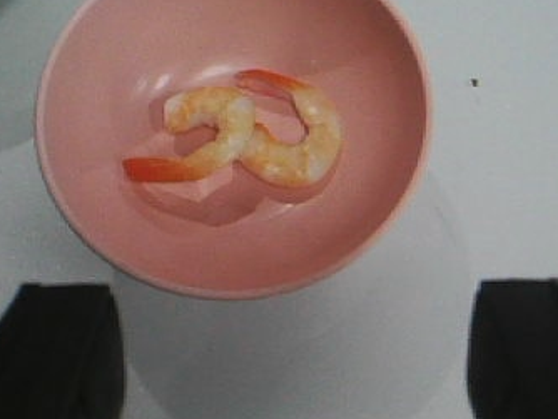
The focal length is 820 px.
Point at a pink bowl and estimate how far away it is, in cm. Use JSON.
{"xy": [206, 10], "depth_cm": 32.3}
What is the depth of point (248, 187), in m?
0.32
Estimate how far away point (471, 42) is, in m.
0.36
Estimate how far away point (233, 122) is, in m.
0.32
